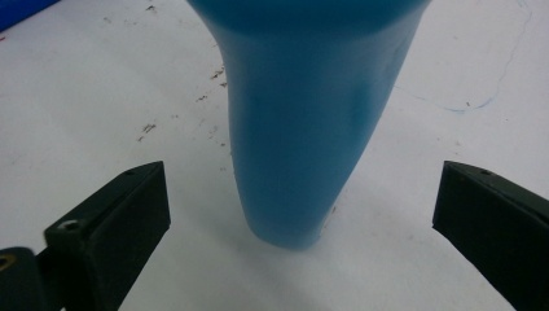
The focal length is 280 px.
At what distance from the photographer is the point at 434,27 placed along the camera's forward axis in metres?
0.247

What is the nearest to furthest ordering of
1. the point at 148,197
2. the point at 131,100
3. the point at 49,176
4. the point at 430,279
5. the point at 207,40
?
the point at 148,197 → the point at 430,279 → the point at 49,176 → the point at 131,100 → the point at 207,40

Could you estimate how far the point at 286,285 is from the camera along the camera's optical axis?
5.83 inches

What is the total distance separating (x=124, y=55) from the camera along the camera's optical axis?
0.239 meters

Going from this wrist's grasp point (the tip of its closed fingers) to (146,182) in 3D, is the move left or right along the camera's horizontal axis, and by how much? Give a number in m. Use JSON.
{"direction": "left", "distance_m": 0.045}

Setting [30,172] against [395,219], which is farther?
[30,172]

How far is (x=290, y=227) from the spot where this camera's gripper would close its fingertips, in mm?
23

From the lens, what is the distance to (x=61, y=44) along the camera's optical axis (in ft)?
0.812

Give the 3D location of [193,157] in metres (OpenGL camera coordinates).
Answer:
(-0.054, -0.002, -0.188)

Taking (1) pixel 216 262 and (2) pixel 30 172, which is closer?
(1) pixel 216 262

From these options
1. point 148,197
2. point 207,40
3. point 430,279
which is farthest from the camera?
point 207,40

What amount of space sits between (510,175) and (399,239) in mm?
87

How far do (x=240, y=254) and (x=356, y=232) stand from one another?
0.067 m

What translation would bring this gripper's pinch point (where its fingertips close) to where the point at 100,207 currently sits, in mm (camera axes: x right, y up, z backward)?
(-49, -6, 47)

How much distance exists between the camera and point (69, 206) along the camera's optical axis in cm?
17.3

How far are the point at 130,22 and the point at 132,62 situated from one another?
0.056 metres

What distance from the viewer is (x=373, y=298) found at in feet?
0.473

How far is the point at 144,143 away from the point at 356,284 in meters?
0.160

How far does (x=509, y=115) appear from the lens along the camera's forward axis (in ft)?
0.650

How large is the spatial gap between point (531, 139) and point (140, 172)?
0.238 metres

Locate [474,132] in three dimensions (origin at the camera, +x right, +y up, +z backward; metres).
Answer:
(0.138, 0.015, -0.192)

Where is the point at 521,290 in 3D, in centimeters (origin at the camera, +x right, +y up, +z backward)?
(5.8, -3.2, -6.6)

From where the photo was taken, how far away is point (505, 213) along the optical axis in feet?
0.227

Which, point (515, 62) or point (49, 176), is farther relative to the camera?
point (515, 62)

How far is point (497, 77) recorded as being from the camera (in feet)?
0.711

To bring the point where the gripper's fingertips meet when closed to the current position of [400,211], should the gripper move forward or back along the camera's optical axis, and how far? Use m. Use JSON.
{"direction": "forward", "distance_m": 0.054}

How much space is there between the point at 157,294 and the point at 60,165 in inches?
4.45
